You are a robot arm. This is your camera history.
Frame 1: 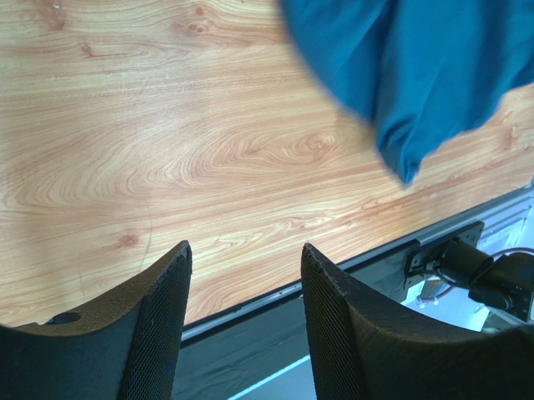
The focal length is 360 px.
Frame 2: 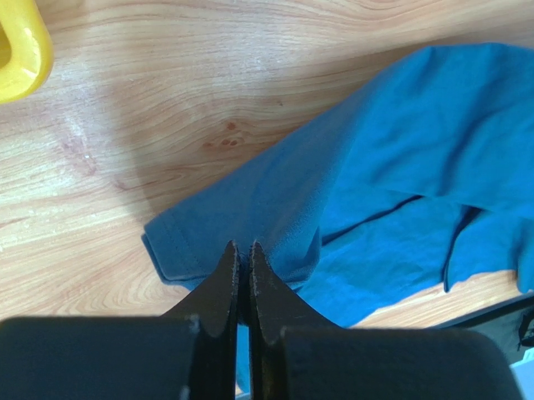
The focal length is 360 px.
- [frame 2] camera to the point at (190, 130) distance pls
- 21.8 cm
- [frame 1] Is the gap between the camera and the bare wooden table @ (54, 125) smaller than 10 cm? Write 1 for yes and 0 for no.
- 0
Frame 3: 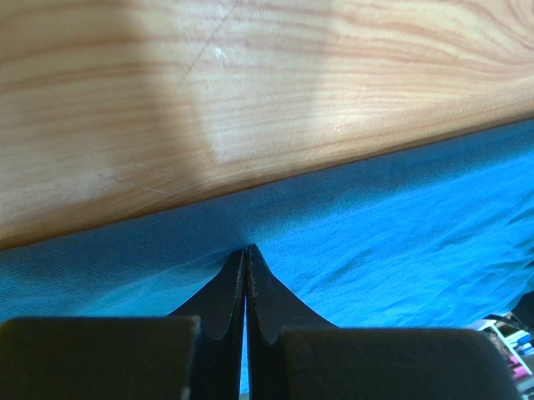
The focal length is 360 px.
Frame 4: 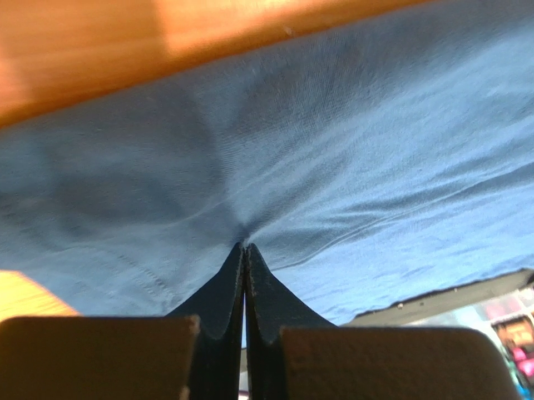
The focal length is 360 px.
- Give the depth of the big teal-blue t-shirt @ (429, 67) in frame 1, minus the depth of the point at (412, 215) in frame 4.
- 20.4 cm
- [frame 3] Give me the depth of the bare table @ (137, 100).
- 8.2 cm
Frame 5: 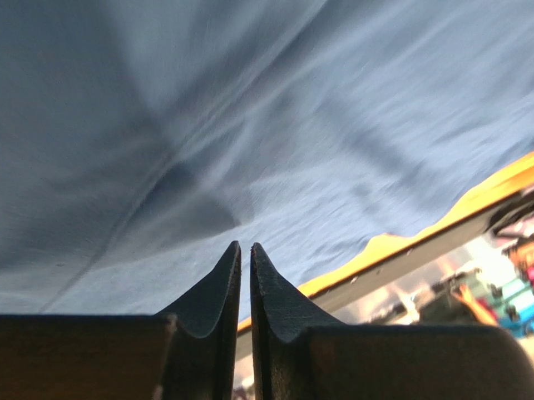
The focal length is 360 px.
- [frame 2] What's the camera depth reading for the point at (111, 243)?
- 23.7 cm
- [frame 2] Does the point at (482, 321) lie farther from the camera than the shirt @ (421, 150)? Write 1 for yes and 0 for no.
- 1
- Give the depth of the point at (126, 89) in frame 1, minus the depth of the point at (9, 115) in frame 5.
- 16.5 cm
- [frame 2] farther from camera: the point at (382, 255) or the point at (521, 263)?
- the point at (521, 263)
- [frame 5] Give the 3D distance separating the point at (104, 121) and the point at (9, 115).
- 1.9 cm
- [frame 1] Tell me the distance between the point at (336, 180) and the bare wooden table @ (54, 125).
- 27.5 cm
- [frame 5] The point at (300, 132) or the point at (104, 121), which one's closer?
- the point at (104, 121)
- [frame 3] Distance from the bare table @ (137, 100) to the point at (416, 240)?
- 17.8 cm
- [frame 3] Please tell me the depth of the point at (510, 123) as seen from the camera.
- 16.7 cm
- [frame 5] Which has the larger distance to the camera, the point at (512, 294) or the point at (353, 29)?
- the point at (512, 294)
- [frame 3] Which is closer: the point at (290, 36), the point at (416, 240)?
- the point at (290, 36)
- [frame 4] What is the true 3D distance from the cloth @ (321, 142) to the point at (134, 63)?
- 5.7 cm
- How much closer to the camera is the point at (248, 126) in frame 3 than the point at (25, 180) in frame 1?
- 11.9 cm
